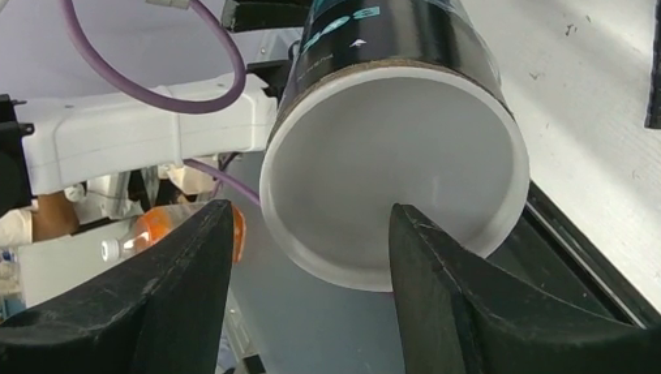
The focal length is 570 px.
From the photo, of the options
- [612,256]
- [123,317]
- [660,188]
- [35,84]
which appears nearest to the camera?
[123,317]

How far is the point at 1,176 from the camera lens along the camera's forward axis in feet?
1.206

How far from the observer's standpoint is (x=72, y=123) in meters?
0.394

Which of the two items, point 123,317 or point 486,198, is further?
point 486,198

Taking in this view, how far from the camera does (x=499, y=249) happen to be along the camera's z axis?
0.476 meters

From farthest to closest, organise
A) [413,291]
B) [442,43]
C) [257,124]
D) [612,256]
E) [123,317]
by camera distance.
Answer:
[257,124] > [612,256] > [442,43] > [413,291] > [123,317]

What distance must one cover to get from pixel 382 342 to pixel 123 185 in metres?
1.066

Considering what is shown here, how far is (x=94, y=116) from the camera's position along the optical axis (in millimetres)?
403

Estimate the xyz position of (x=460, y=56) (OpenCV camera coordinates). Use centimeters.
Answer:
(3.5, -3.5, 14.8)

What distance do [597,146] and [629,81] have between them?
4.9 cm

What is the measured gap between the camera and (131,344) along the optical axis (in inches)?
2.70

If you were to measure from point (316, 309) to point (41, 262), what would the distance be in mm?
1942

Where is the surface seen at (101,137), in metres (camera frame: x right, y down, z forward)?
(-0.168, -0.036, 0.408)

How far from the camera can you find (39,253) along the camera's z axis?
2.259 m

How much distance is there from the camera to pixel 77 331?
0.208 feet

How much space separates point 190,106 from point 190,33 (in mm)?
361

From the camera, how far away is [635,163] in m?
0.376

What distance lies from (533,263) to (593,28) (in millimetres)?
183

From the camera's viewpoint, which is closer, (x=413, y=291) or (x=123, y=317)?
(x=123, y=317)

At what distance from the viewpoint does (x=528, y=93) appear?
43.9 cm

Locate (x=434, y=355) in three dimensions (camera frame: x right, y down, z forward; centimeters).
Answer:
(1.7, 2.7, 9.5)

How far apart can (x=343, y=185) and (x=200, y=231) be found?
0.055 m

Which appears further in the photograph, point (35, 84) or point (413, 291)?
point (35, 84)
